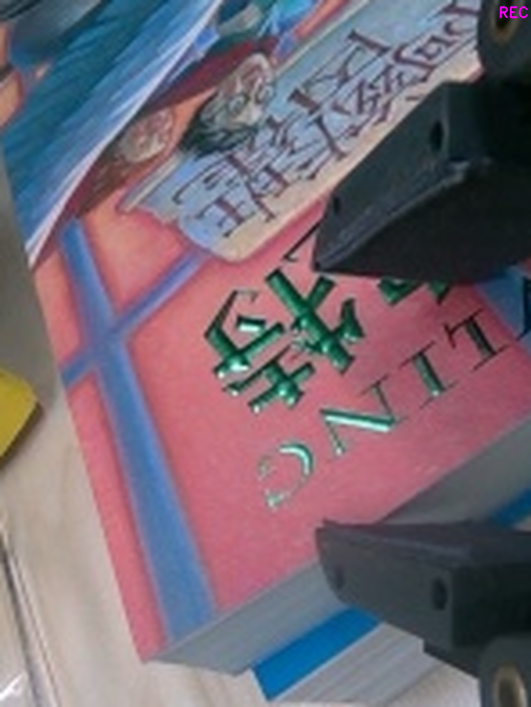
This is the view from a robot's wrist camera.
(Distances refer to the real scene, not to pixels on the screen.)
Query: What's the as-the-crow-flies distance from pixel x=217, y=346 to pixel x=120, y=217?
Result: 0.042 m
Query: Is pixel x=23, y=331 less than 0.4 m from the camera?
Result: yes
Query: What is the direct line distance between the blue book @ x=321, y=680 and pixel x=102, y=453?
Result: 0.053 m
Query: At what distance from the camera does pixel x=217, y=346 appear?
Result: 0.132 m
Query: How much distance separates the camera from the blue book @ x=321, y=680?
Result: 0.122 m
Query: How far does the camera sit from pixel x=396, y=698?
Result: 0.142 m
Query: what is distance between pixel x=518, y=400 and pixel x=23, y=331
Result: 0.195 m
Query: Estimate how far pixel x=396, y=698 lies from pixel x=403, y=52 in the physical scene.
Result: 0.114 m
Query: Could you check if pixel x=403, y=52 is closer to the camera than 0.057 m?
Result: no
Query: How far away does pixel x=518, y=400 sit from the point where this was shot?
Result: 0.099 m
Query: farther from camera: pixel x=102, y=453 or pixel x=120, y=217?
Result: pixel x=120, y=217
